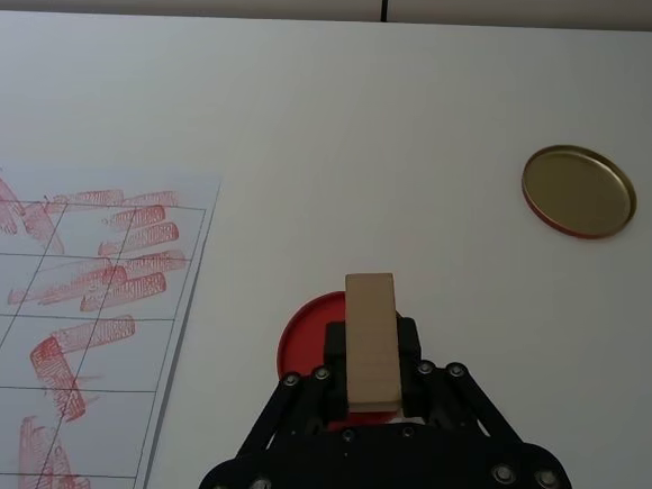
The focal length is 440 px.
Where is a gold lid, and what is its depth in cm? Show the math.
Pixel: (578, 191)
Opposite edges: (525, 165), (631, 218)
Span in pixels = sqrt((631 - 525)^2 + (218 - 165)^2) = 119 px
Real span ≈ 6.6 cm
Depth = focal length * real span / span in pixels = 440 * 6.6 / 119 = 24.4 cm
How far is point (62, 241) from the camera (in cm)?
23.2
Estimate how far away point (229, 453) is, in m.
0.189
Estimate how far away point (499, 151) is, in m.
0.275
